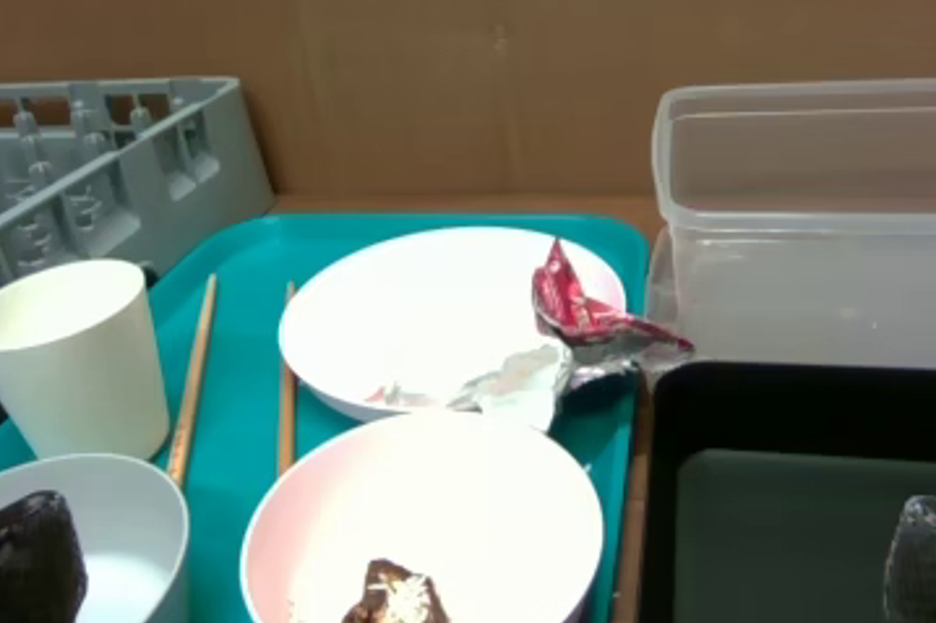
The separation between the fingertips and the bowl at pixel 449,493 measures 24.4 centimetres.
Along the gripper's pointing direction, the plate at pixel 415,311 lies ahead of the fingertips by 36.0 centimetres.
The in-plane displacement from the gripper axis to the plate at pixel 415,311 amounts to 4.0 centimetres to the left and 17.7 centimetres down.
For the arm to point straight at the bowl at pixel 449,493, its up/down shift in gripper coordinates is 15.9 centimetres down.
